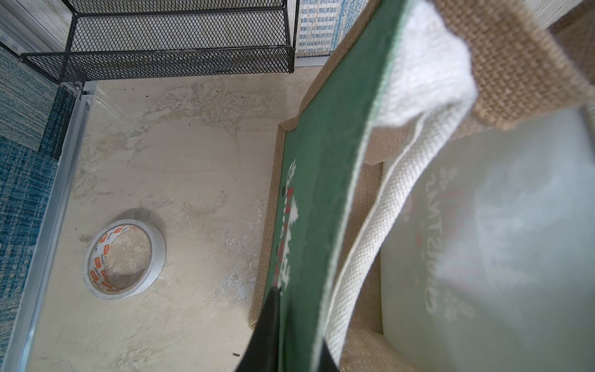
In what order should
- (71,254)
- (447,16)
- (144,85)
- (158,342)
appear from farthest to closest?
(144,85) > (71,254) > (158,342) > (447,16)

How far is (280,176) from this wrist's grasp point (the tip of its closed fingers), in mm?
233

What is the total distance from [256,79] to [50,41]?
1.140 feet

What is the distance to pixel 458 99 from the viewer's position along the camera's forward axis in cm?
6.3

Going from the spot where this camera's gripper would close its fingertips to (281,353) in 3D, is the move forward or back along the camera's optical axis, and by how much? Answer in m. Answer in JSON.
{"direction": "back", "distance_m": 0.036}

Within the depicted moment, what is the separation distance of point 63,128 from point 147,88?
16.2cm

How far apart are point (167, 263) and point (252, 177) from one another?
162 mm

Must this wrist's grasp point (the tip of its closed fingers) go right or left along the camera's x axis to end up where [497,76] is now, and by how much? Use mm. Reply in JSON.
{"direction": "right", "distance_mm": 61}

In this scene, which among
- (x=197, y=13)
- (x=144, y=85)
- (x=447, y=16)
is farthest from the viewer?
(x=144, y=85)

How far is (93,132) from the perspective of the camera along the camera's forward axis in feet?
1.15

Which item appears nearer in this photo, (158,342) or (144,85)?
(158,342)

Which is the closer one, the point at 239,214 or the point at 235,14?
the point at 239,214

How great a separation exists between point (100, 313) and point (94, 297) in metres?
0.02

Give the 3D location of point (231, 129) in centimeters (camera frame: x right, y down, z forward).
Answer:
(-9.5, -8.0, 35.1)

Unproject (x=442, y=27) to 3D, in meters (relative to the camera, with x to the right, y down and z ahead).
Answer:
(0.044, -0.040, 0.058)

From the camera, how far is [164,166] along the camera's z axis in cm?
33.1

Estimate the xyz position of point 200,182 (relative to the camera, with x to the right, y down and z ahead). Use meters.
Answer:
(-0.135, 0.002, 0.323)

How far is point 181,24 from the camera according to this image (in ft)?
1.12

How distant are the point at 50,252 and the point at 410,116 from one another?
1.572 ft

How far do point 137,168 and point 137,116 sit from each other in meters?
0.09

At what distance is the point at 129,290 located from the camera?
255mm

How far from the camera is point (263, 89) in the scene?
0.37 m

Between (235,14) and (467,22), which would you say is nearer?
(467,22)

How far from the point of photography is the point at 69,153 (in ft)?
1.17

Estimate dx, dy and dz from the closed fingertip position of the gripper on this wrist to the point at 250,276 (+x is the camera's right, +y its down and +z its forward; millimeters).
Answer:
(-50, 71, 187)

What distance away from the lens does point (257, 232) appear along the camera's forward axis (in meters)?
0.30

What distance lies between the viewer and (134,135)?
0.35 meters
